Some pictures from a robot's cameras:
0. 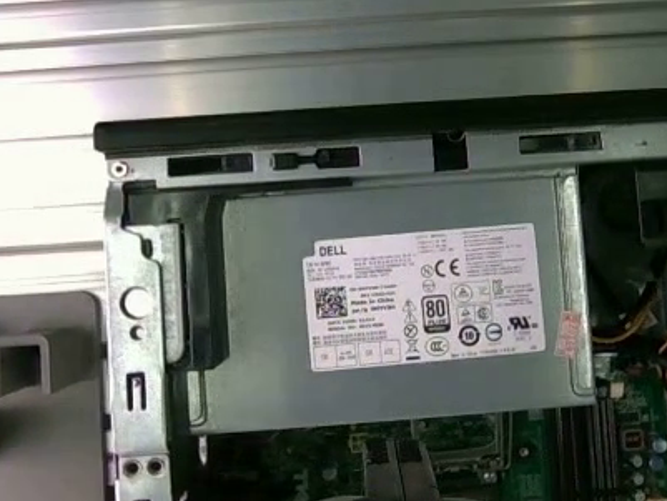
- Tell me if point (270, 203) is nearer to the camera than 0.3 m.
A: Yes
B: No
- A
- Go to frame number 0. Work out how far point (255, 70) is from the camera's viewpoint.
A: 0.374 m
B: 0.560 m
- A
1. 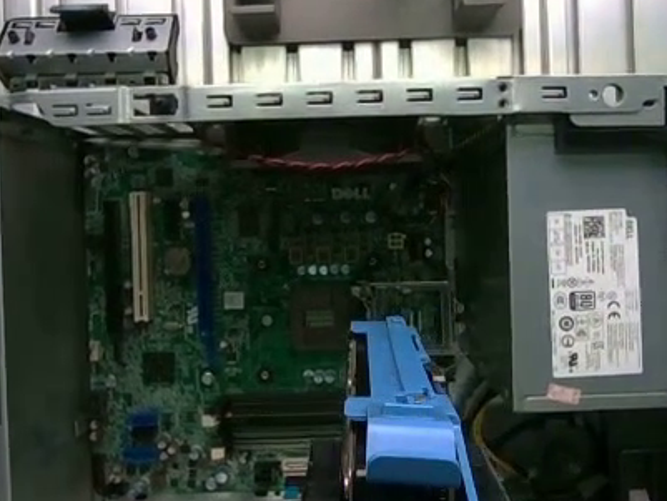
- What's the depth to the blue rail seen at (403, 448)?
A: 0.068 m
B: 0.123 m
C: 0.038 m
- B
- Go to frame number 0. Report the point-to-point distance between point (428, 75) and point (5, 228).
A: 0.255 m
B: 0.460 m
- A
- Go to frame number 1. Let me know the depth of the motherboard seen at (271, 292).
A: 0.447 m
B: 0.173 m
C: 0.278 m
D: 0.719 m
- A
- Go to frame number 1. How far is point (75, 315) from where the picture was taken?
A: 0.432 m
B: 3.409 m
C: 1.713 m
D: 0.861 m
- A
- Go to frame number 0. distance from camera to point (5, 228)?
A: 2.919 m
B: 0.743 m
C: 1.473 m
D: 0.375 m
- D
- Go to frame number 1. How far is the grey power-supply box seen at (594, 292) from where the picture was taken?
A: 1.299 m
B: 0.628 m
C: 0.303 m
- C
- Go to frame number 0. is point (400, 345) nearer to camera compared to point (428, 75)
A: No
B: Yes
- B
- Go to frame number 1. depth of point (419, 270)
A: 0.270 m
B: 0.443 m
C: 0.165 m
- B
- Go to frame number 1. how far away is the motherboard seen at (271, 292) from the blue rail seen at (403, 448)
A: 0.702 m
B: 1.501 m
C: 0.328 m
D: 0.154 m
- C
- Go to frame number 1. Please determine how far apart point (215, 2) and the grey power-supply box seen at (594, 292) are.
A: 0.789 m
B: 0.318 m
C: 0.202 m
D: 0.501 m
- B
